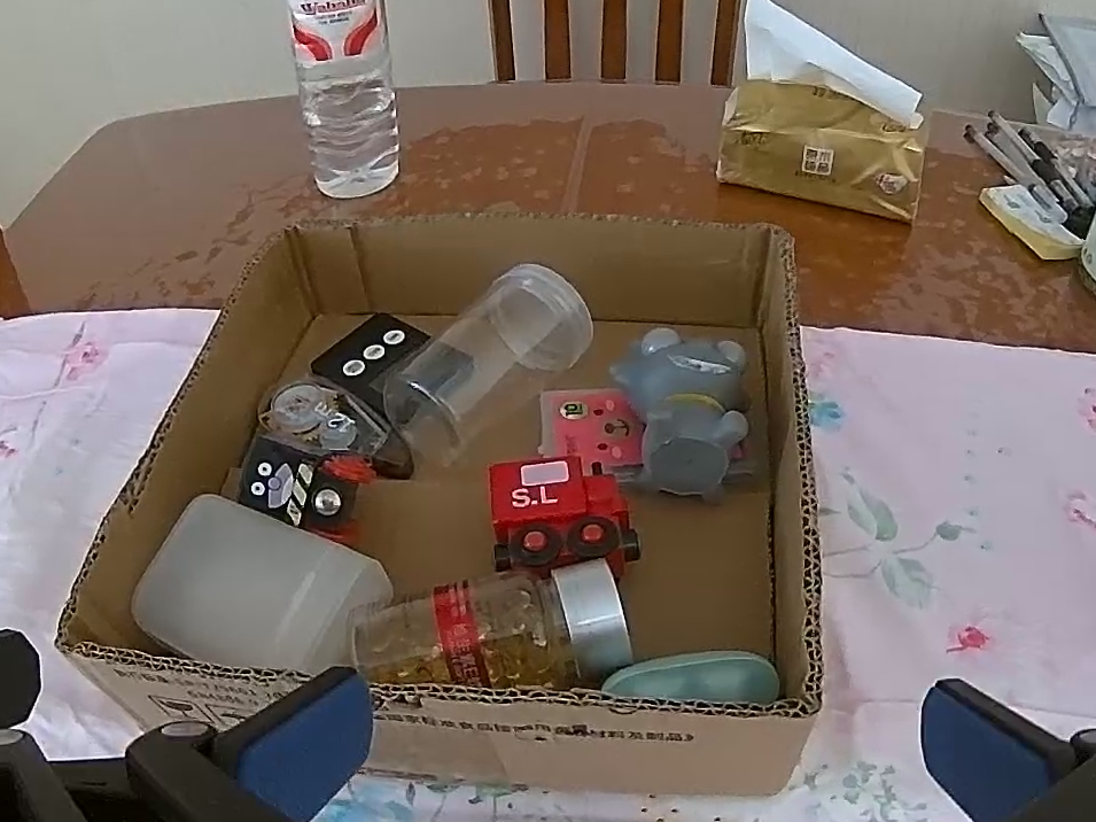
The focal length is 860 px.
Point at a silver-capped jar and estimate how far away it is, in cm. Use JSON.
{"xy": [494, 627], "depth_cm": 26.7}
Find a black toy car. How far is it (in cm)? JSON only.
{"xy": [293, 489], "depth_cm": 29.4}
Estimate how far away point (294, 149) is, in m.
0.576
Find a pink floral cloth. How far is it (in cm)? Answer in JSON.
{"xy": [978, 524], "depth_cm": 36.8}
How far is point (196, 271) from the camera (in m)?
0.483
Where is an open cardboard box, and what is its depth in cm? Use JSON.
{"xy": [471, 736], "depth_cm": 24.9}
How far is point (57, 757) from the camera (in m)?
0.280
